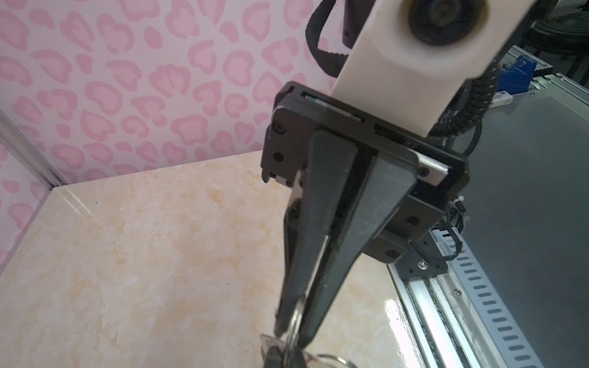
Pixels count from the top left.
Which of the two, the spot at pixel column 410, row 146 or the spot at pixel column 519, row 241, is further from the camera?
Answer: the spot at pixel column 519, row 241
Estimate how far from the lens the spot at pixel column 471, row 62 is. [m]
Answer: about 0.092 m
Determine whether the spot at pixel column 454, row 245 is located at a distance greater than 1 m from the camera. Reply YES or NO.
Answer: NO
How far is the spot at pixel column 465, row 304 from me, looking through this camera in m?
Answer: about 0.384 m
